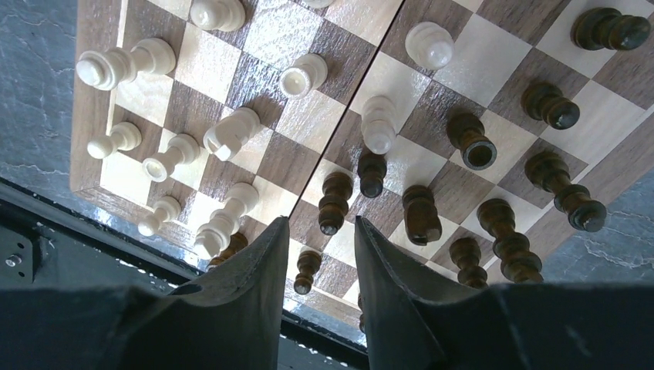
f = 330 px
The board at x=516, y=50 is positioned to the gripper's right.
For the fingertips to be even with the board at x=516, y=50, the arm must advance 54mm.
